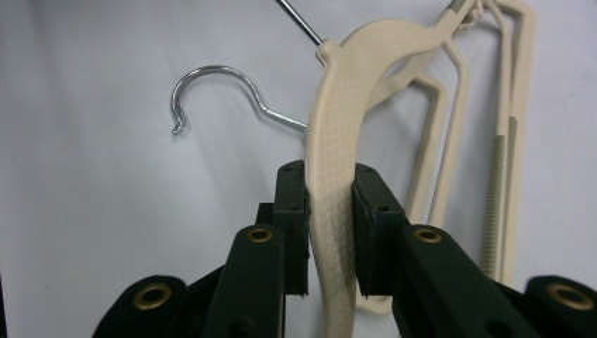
Question: depth from camera for the spot at pixel (400, 86)
A. 11 cm B. 21 cm C. 6 cm
Answer: B.

Question: what depth is the spot at pixel (587, 217) at
A. 32 cm B. 19 cm
Answer: B.

Question: How far off is the spot at pixel (171, 203) from whoever took this picture?
A. 15 cm B. 27 cm
Answer: A.

Question: Roughly how far is the spot at pixel (572, 145) from the spot at pixel (587, 217) in the actual scene?
A. 5 cm B. 3 cm C. 2 cm D. 9 cm
Answer: A.

